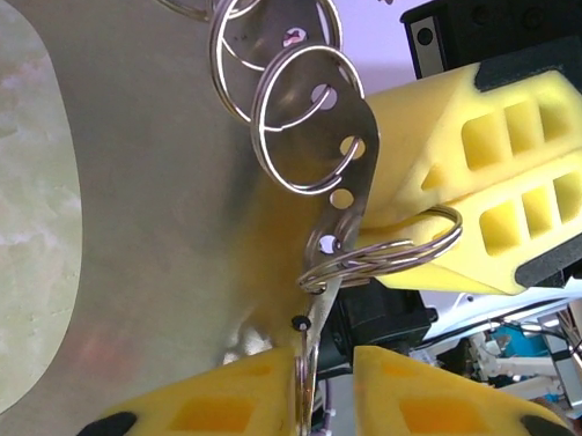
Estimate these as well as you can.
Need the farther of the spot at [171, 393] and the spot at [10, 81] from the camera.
spot at [10, 81]
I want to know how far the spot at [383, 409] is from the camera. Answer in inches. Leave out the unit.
2.6
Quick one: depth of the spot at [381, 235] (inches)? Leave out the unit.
3.6
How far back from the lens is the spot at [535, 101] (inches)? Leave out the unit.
3.8
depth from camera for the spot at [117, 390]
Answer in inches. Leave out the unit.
10.3
